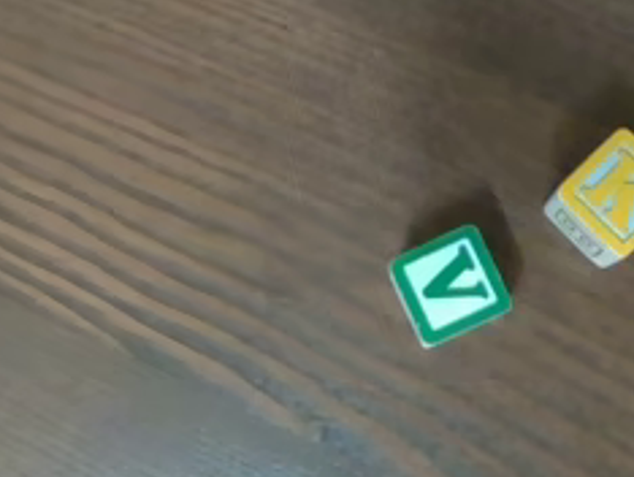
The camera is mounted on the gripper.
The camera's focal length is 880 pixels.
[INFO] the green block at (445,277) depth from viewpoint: 28.0 cm
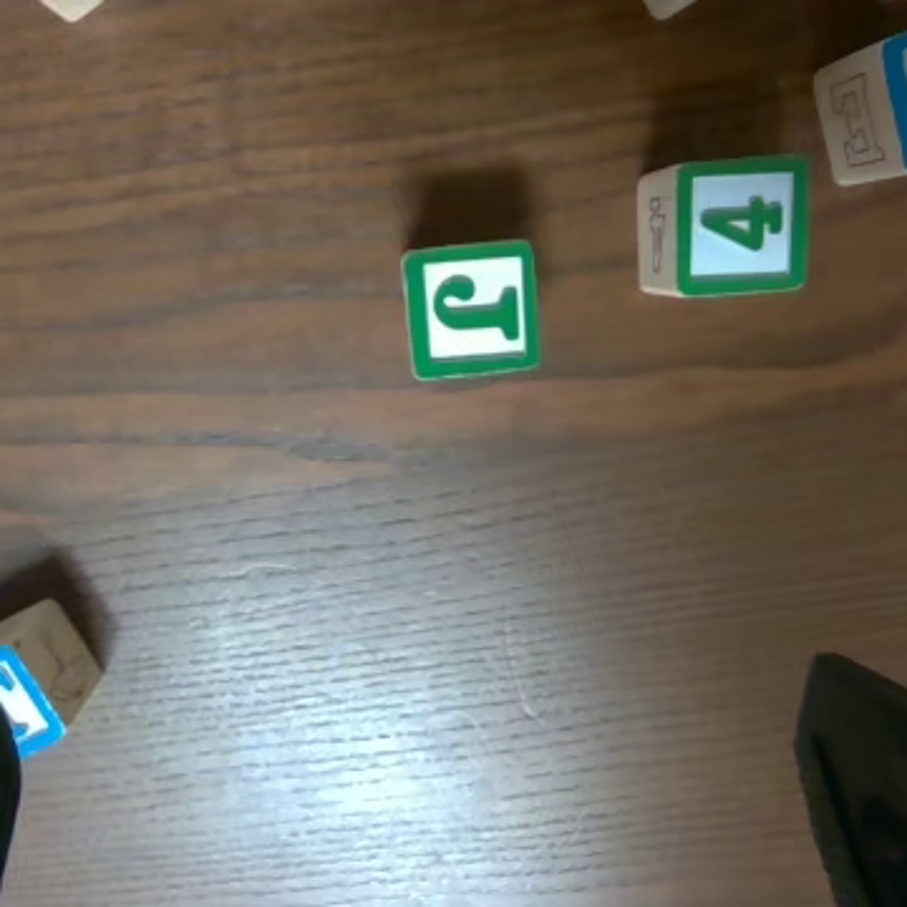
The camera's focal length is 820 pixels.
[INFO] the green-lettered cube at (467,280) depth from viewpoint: 19.0 cm
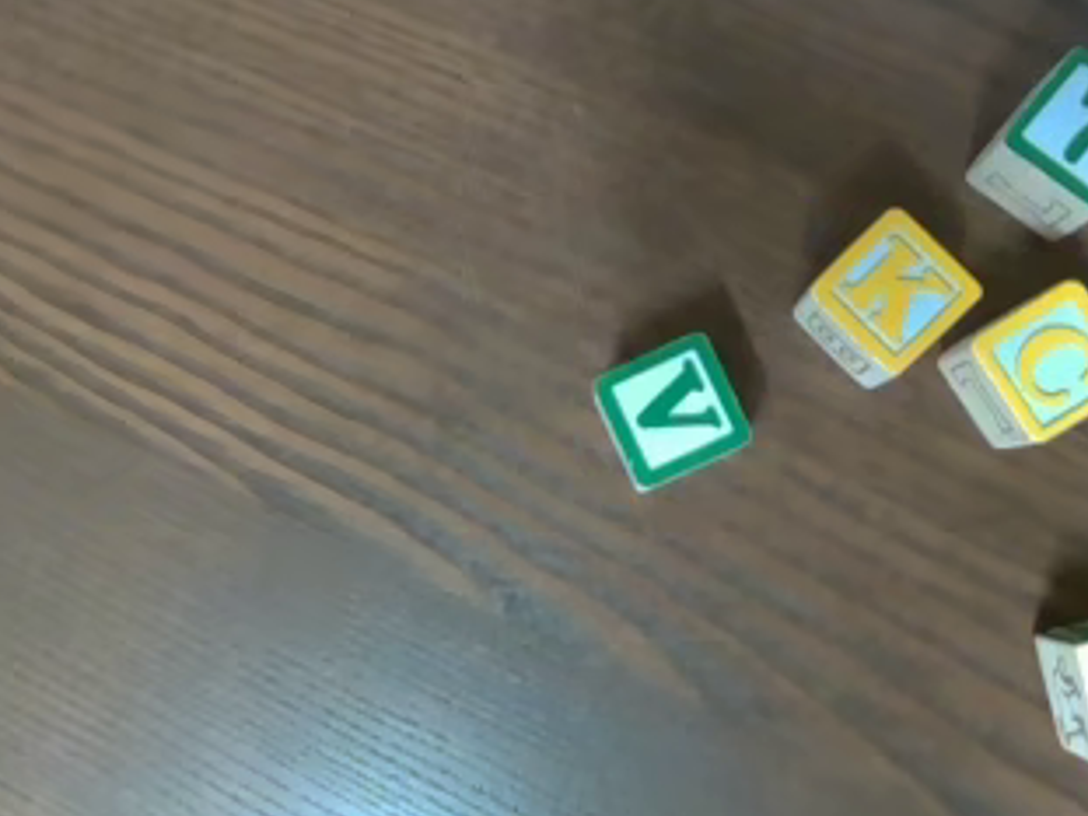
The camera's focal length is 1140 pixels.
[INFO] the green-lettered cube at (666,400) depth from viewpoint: 28.0 cm
